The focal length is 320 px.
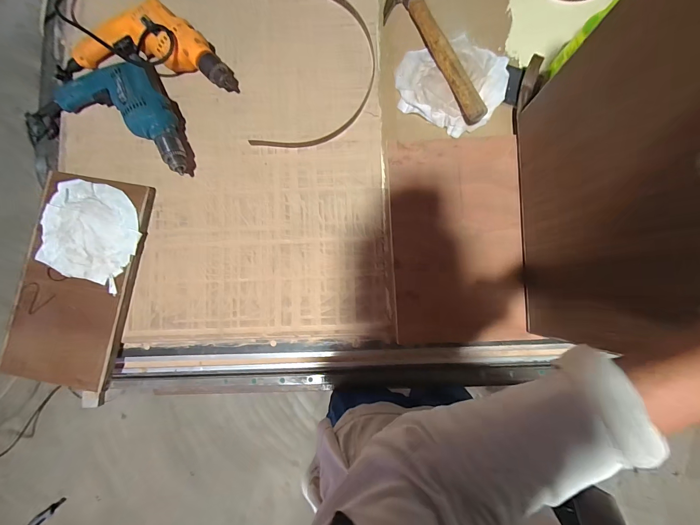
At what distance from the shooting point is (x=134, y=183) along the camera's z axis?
0.59 metres

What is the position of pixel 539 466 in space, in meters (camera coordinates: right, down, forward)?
(0.121, 0.130, 0.206)

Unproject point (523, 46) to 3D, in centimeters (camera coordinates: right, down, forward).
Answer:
(33.2, -41.4, 62.0)

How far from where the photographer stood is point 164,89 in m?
0.62

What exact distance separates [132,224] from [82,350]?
0.887ft

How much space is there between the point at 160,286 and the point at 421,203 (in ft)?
1.62

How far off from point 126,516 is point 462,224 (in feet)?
5.51

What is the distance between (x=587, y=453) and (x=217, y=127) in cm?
69.2

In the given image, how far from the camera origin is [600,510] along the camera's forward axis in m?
0.48

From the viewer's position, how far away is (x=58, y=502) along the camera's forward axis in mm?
1207

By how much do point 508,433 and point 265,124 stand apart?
61.5 centimetres

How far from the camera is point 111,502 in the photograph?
1295mm

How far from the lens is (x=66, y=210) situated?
0.58 metres

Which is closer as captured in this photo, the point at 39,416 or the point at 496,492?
the point at 496,492

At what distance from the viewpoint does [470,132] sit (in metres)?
0.61

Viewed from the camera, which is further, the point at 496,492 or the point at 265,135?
the point at 265,135

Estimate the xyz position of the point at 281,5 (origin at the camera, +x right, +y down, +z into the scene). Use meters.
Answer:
(-0.136, -0.510, 0.641)

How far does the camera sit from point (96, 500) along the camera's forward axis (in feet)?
4.15

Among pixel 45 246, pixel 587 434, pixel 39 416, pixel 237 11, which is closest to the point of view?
pixel 587 434

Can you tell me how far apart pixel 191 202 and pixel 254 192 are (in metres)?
0.12

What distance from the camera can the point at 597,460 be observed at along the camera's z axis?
204 millimetres

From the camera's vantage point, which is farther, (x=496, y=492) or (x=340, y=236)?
(x=340, y=236)

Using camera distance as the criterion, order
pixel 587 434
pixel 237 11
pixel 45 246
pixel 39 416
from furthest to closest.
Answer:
pixel 39 416
pixel 237 11
pixel 45 246
pixel 587 434
